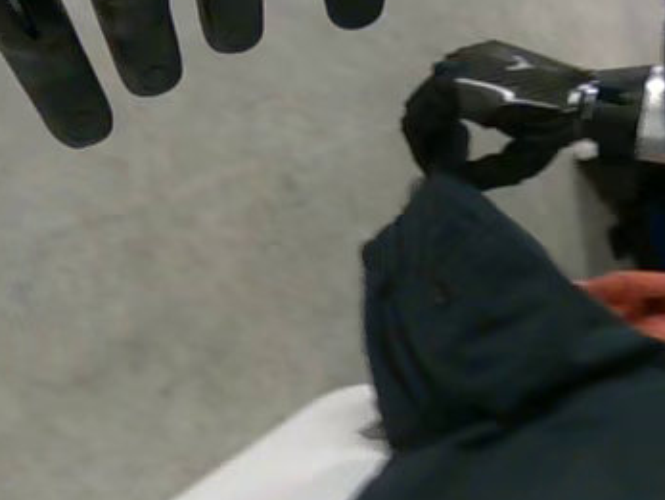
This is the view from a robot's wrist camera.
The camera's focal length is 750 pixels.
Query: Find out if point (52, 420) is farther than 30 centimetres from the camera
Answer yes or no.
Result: Yes.
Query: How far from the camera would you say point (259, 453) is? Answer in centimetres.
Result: 84.7 centimetres.
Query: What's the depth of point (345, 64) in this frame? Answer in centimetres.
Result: 115.9 centimetres.
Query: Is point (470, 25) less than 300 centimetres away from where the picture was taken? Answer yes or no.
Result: Yes.
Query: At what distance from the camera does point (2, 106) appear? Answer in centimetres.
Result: 75.3 centimetres.
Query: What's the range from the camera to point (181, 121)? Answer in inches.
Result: 35.8 inches.
